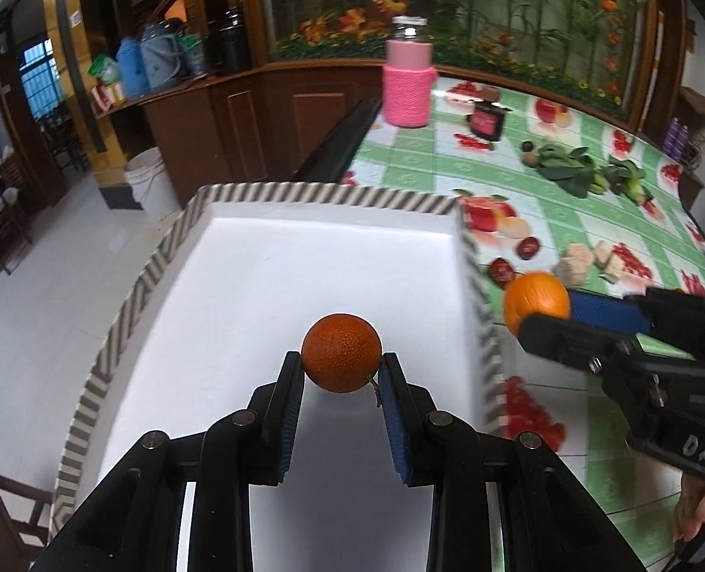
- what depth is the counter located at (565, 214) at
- Approx. 30.1 cm
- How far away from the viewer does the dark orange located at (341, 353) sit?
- Approx. 10.6 cm
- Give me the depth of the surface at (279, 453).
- Approx. 6.9 cm
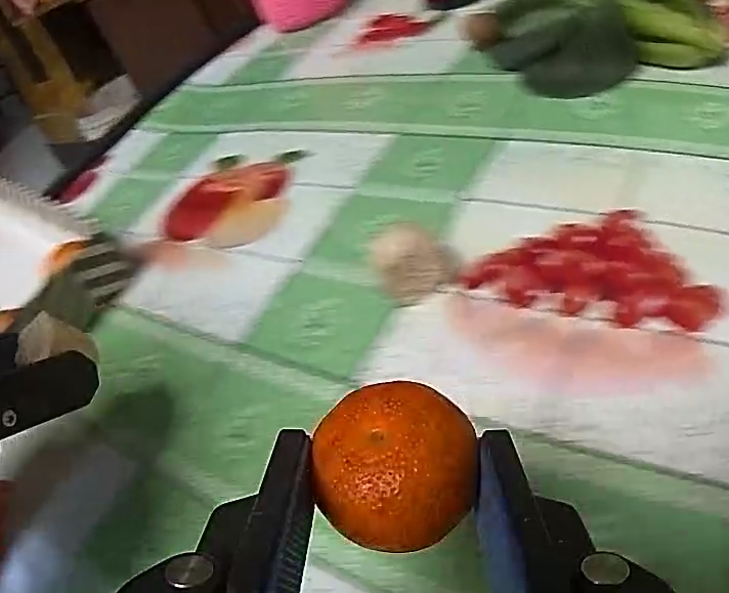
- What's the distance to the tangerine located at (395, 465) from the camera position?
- Approx. 10.7 cm
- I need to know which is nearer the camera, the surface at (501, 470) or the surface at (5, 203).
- The surface at (501, 470)
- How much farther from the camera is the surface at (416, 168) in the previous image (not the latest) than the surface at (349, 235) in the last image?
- 7.5 cm
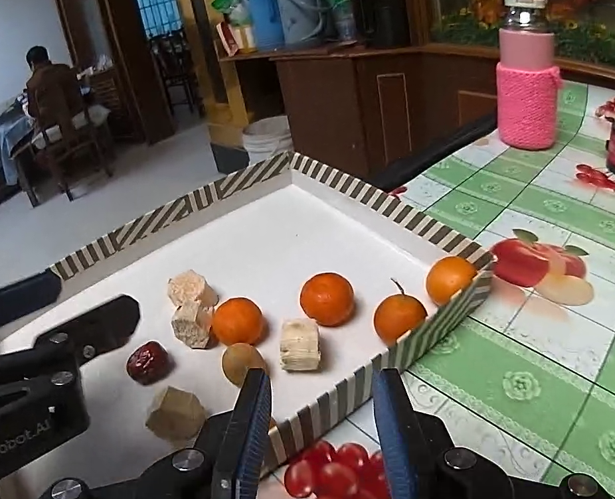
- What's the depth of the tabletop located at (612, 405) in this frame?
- Approx. 17.1 cm
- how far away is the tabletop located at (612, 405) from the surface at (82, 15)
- Approx. 513.4 cm
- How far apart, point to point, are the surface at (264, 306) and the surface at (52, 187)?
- Approx. 373.7 cm
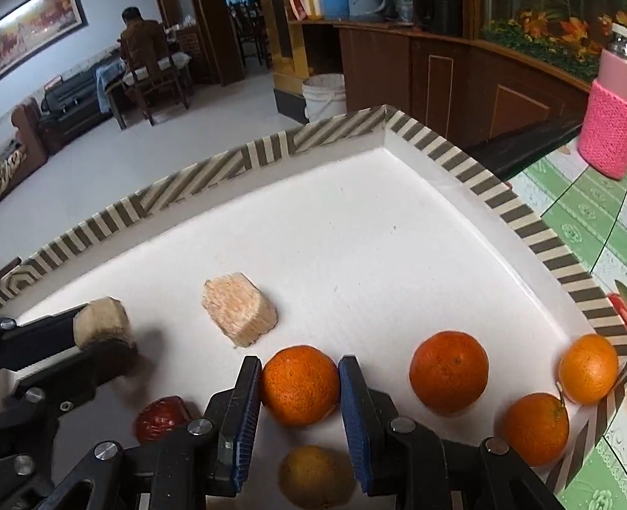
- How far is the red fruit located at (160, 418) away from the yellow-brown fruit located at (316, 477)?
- Approx. 6.3 cm
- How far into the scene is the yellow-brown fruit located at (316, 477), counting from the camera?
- Approx. 8.4 cm
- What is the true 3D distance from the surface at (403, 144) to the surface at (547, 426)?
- Approx. 18.8 cm
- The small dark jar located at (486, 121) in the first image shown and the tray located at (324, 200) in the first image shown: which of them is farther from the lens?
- The small dark jar
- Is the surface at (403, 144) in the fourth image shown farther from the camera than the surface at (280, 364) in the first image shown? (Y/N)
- Y
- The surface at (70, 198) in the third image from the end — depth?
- Approx. 41.0 cm
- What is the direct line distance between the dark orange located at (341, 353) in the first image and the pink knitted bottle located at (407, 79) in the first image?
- Approx. 43.2 cm
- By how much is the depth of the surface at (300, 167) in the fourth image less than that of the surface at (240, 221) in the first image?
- 4.5 cm
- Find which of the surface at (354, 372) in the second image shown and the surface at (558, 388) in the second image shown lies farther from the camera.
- The surface at (354, 372) in the second image shown
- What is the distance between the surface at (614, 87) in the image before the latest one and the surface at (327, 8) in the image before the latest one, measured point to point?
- Approx. 106.4 cm
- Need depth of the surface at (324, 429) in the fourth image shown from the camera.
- Approx. 11.1 cm
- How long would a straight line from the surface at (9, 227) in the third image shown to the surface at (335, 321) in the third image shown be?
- Approx. 350.5 cm
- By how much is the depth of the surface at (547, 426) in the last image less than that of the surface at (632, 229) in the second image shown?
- 14.0 cm
